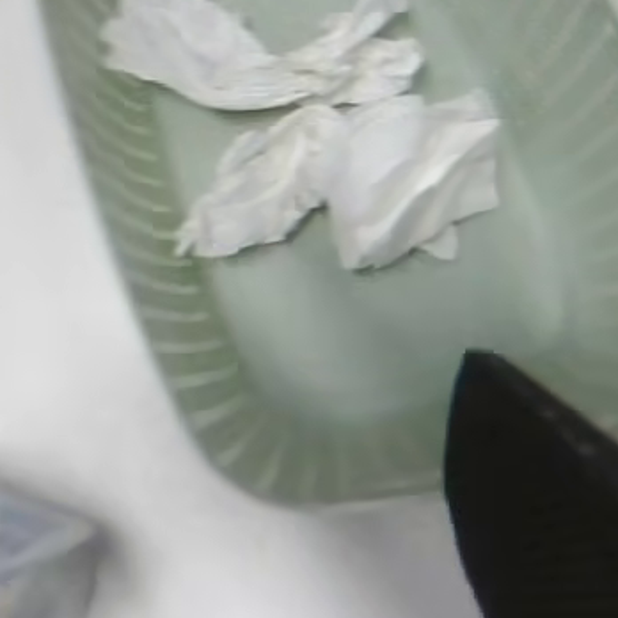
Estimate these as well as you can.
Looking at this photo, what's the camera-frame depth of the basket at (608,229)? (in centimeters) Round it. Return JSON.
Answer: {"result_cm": 28}
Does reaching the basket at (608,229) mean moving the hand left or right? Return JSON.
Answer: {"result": "right"}
